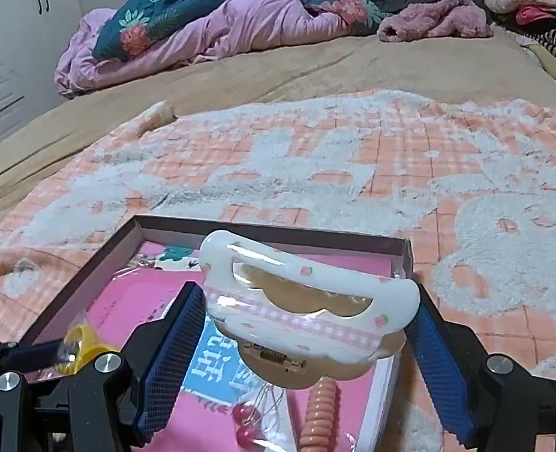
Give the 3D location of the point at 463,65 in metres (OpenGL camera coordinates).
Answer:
(0.484, 0.417, -0.808)

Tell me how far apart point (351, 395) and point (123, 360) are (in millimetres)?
197

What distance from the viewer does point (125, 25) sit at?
1261 millimetres

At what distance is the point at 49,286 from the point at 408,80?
79.5 cm

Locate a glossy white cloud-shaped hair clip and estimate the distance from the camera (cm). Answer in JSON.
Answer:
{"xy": [307, 314], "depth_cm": 11.0}

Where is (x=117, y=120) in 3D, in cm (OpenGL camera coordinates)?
(-45.7, 28.6, -93.8)

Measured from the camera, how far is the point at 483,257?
0.303 m

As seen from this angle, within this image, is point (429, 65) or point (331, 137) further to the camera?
point (429, 65)

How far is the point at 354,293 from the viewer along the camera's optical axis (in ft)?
0.355

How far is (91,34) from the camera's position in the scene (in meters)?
1.468

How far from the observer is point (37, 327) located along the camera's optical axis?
28.5 cm

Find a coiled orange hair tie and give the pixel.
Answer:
(319, 421)

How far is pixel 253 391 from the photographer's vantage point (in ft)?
0.744

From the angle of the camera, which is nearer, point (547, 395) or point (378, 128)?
point (547, 395)

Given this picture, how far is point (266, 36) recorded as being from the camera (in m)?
1.290

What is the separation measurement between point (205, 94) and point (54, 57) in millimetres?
2108

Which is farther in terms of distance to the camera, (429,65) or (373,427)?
(429,65)

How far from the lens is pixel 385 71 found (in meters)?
0.841

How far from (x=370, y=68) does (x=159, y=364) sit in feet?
3.148
